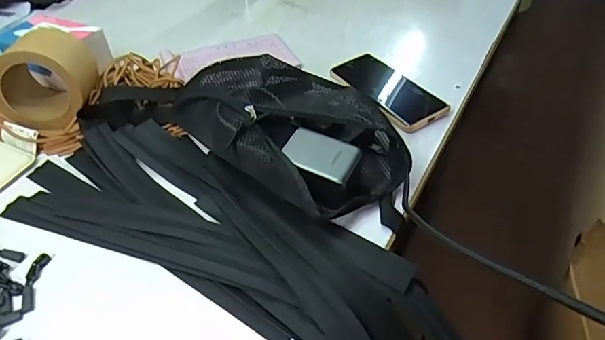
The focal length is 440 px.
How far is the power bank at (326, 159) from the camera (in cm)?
44.5
